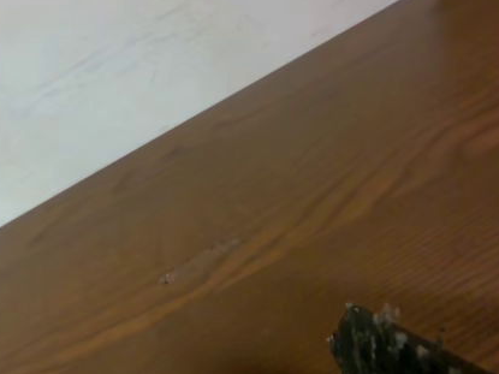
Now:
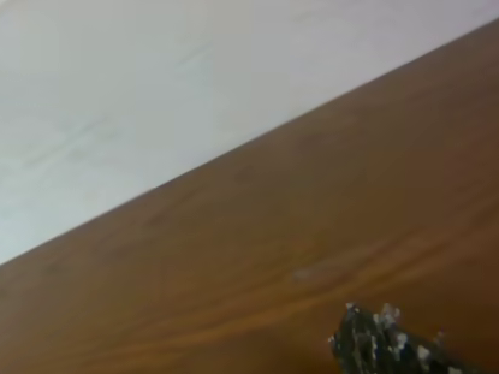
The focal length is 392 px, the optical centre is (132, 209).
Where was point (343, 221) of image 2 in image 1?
[205, 224]
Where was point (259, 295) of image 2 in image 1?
[134, 301]
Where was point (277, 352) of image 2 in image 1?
[150, 354]
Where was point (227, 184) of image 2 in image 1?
[107, 197]
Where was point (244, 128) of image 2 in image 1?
[121, 143]
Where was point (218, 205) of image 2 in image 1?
[98, 218]
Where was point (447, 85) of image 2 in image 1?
[282, 102]
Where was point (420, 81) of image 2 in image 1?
[263, 98]
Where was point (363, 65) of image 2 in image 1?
[219, 85]
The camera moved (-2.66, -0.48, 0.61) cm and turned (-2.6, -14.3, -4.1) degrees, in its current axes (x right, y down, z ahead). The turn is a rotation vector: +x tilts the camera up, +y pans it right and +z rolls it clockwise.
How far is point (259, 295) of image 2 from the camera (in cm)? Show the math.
Same point in image 1: (134, 301)
Lens distortion: small
Corrected for the turn = (134, 301) rotated by (2.6, 14.3, 4.1) degrees = (227, 288)
Shift in x = 227 − 259 = -32 px
Pixels from centre = 227 − 132 = 95 px
Depth = (focal length × move right − pixels from centre × move ahead) ÷ shift = (392 × (-2.66) − 95 × 0.61) ÷ (-32) = (-1042.72 − 57.95) ÷ (-32) = -1100.67 ÷ (-32) = 34.4 cm
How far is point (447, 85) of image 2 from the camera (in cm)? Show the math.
Same point in image 1: (282, 102)
Lens distortion: too large to triangulate
Estimated depth ≈ 42.4 cm
